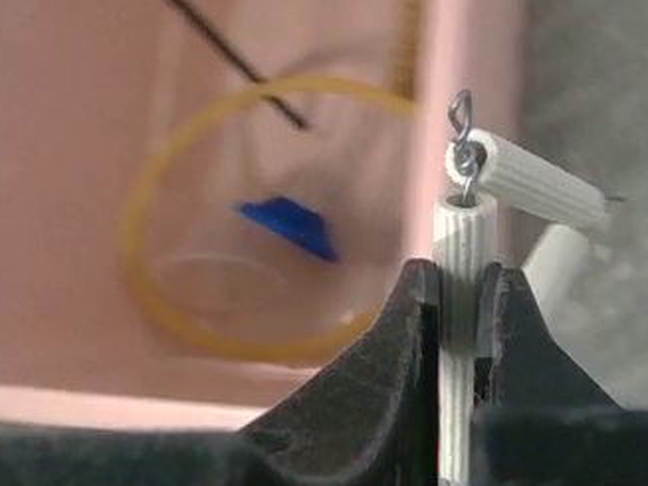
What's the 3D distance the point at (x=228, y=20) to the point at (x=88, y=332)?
About 180 mm.
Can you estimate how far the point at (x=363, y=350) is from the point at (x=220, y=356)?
About 323 mm.
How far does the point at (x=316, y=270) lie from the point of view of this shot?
About 435 mm.
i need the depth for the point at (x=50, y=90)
About 391 mm.
